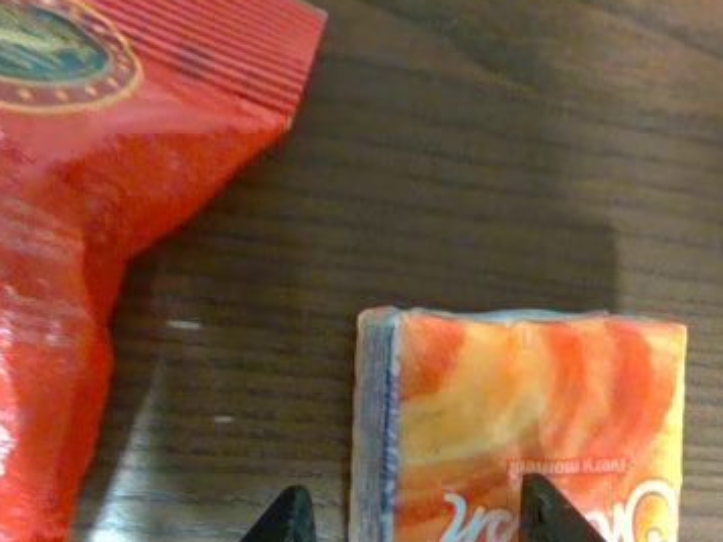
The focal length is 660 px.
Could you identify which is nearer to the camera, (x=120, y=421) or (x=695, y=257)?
(x=120, y=421)

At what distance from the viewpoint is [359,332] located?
118mm

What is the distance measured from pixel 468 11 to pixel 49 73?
3.06 inches

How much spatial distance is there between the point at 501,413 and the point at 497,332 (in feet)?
0.039

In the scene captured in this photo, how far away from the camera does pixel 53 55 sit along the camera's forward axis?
89 millimetres

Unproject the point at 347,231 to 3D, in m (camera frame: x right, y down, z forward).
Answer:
(-0.002, -0.007, 0.121)

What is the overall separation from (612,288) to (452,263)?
0.034 meters

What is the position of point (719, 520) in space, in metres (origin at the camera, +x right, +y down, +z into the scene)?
(0.076, 0.053, 0.132)

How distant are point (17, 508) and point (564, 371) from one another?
0.249 feet

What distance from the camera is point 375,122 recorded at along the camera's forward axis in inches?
4.87

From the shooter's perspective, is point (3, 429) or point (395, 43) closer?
point (3, 429)

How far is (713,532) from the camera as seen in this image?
5.17 inches

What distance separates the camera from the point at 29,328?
0.262 feet

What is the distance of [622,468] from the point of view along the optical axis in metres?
0.098

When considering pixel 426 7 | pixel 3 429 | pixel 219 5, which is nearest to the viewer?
pixel 3 429

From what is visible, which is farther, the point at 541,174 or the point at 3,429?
the point at 541,174

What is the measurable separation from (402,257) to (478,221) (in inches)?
0.67

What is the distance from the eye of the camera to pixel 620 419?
9.8 cm

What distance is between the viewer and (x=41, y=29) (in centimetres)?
9.0

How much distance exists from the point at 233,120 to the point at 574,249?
0.071 m

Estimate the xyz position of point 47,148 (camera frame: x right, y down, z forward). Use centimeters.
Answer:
(-3.7, -1.5, 8.2)

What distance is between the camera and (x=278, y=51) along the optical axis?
107 mm

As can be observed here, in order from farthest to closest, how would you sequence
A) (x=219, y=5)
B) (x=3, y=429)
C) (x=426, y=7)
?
(x=426, y=7) > (x=219, y=5) > (x=3, y=429)
